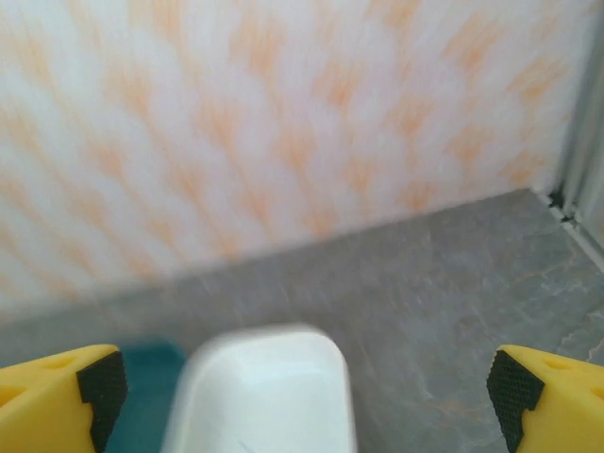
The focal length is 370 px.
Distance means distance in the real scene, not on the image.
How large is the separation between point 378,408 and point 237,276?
27.3 cm

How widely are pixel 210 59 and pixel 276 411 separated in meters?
0.371

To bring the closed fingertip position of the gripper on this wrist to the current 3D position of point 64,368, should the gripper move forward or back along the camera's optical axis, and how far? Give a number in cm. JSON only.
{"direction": "back", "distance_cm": 1.8}

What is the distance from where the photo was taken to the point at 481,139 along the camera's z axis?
456 mm

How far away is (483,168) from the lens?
1.596 ft

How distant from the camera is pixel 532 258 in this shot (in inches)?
17.12

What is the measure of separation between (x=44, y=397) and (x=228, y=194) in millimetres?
430

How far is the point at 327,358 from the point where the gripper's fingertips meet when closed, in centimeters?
29.7

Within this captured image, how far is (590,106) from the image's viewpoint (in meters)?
0.399

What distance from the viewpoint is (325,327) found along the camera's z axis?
17.61 inches

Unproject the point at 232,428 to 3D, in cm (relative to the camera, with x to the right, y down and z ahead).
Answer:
(-7.7, 21.7, 38.7)

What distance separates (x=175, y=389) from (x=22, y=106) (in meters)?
0.358

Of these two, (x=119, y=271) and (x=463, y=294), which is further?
(x=119, y=271)

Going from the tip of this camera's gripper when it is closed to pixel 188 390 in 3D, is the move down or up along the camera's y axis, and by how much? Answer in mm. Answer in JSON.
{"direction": "down", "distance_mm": 130}

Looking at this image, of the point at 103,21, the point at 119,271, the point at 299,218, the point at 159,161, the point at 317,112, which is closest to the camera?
the point at 103,21

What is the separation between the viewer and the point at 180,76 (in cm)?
38.0

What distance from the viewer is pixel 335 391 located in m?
0.384

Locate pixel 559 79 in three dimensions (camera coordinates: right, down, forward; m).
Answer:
(0.284, -0.161, 0.410)

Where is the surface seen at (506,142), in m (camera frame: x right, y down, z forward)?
(0.252, -0.102, 0.461)

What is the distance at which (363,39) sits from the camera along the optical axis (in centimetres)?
36.7

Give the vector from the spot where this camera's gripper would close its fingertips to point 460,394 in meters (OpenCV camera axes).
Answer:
(0.149, 0.131, 0.262)

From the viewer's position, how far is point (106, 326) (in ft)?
1.802

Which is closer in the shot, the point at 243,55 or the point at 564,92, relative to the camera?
the point at 243,55

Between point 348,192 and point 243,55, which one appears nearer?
point 243,55

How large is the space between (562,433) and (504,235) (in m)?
0.448

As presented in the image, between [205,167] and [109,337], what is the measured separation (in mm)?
294

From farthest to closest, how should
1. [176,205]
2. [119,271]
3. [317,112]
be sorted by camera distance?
[119,271] → [176,205] → [317,112]
